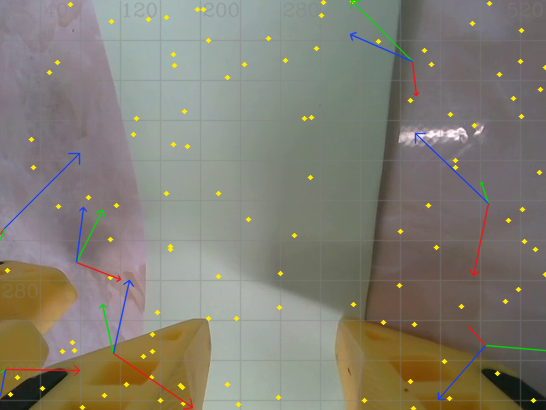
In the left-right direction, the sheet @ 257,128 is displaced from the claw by 0.2 inches to the left.
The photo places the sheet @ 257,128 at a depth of 3.6 inches.
